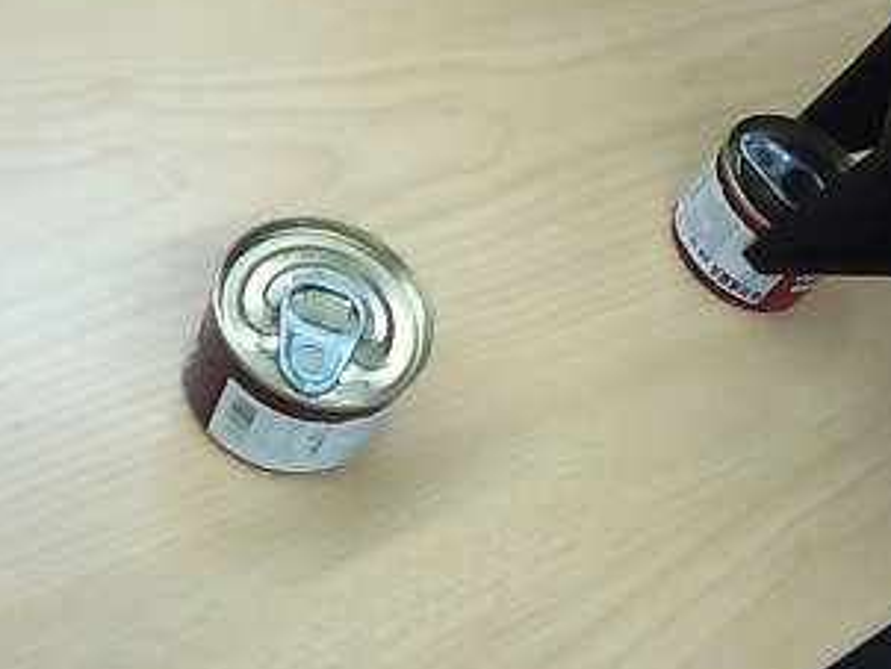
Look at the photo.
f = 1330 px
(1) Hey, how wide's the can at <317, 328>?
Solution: Somewhere near 1.9 inches.
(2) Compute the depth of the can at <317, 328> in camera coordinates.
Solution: 12.4 inches from the camera.
